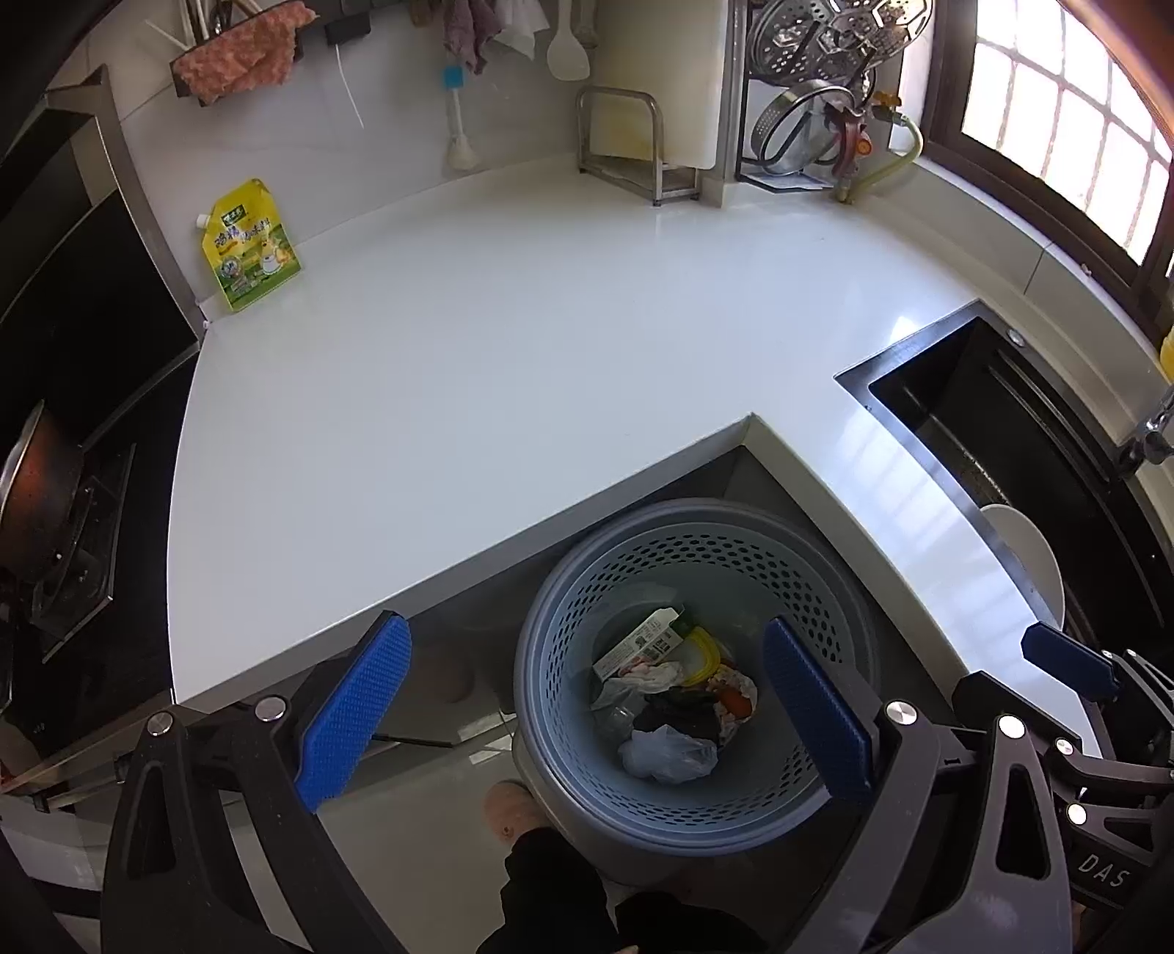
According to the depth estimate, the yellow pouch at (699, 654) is 0.514 m from the camera.
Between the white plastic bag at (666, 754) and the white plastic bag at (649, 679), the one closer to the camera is the white plastic bag at (666, 754).
